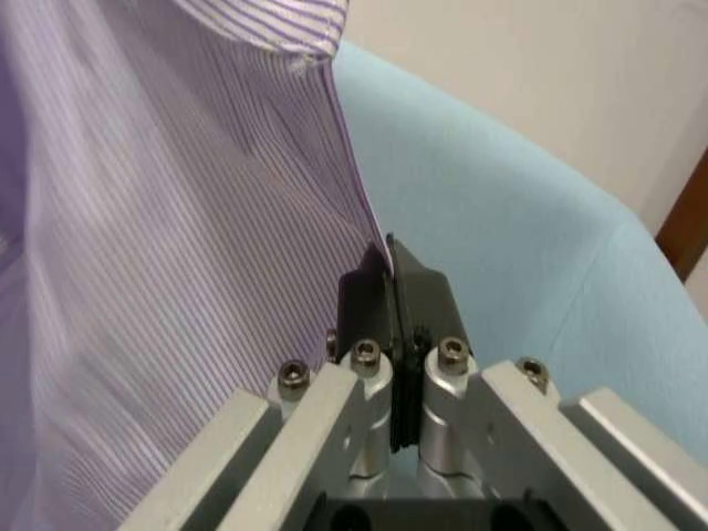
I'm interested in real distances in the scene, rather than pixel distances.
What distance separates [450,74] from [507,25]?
0.081m

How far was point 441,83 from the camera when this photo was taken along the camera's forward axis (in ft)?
1.565

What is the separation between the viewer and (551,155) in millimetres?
448

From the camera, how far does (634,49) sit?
1.497 ft

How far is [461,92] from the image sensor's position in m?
0.479

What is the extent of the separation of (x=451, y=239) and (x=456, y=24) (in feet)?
0.682

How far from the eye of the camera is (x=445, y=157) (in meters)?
0.438

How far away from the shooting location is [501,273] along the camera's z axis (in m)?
0.451

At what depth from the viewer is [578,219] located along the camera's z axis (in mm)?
430

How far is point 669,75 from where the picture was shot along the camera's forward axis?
461 mm

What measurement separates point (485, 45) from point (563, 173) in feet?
0.517

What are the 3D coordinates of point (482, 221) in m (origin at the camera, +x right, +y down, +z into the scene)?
(0.164, -0.043, 0.446)

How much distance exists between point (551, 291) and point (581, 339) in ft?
0.172

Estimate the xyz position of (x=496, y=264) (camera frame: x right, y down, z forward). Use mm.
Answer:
(183, -3, 450)

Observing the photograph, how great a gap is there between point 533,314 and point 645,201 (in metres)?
0.222

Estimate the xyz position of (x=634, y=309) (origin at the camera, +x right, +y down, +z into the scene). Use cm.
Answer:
(29.2, 3.1, 36.6)

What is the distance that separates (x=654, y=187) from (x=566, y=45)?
0.197 m

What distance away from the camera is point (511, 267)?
1.467 ft
